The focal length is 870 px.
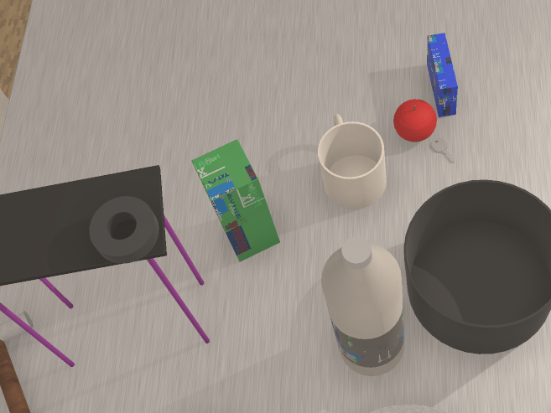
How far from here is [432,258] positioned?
1.195 m

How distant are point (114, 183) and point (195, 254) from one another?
12.59 inches

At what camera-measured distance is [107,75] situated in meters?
1.427

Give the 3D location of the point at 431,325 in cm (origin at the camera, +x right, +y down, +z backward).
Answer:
(20.0, 15.3, -111.3)

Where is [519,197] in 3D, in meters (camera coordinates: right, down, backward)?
(0.315, -0.012, -1.116)

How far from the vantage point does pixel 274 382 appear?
1153 millimetres

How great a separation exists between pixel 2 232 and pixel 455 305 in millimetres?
587

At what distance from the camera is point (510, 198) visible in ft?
3.715

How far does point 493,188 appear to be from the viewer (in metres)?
1.125

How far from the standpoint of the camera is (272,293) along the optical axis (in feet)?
3.973

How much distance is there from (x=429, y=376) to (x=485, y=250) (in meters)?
0.194

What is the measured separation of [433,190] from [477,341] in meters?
0.254

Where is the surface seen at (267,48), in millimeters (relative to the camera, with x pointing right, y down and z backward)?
(-14, -256, -1404)

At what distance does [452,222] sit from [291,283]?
24.0 cm

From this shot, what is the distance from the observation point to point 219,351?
1.184 meters

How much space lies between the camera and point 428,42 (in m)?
1.281

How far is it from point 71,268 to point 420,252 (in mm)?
503

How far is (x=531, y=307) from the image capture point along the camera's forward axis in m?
1.143
